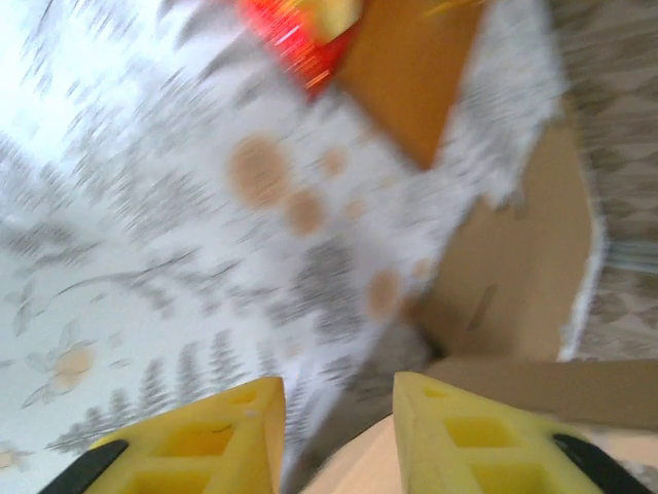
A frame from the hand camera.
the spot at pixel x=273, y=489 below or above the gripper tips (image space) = below
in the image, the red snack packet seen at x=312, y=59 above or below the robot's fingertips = above
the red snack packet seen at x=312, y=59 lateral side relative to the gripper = left
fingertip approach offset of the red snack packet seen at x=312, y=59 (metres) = 0.177
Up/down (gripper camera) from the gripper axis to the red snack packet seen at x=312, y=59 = up
